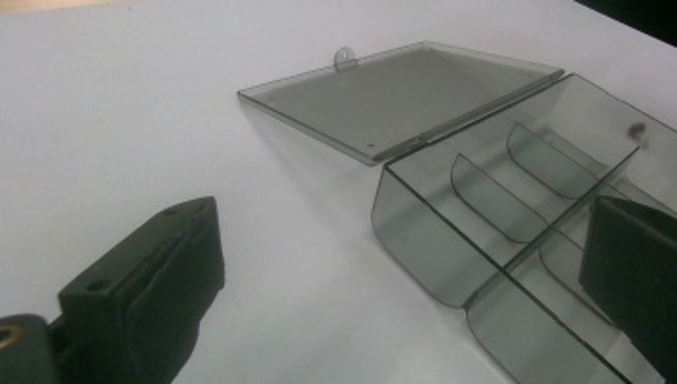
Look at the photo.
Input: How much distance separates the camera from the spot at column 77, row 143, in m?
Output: 0.215 metres
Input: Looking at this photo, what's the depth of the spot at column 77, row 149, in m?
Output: 0.212 metres
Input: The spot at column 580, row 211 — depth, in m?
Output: 0.231 metres
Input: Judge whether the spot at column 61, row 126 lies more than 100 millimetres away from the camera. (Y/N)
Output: Y
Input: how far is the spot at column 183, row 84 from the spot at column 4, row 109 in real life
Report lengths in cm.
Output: 9.1 centimetres
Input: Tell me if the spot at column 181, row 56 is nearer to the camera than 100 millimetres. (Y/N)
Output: N
